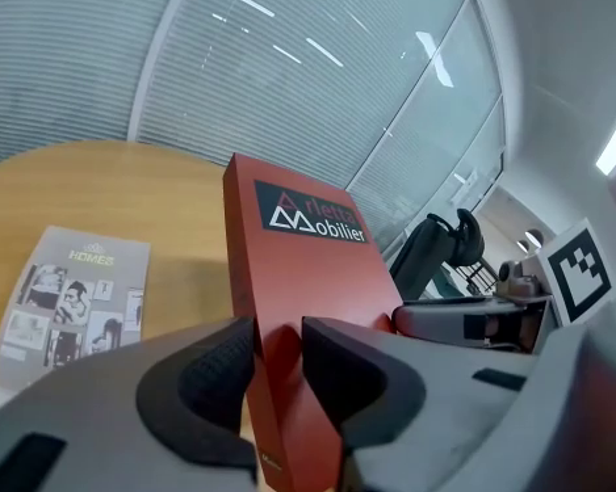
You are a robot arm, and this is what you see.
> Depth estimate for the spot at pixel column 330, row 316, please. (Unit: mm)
145 millimeters.
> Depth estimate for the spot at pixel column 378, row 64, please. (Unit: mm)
678 millimeters.
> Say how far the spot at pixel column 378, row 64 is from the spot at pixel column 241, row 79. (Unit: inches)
25.1 inches.
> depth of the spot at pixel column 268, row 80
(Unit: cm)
57.4 centimeters.
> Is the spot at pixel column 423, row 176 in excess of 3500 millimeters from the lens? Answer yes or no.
No.
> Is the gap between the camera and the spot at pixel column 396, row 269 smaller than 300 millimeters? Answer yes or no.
No.
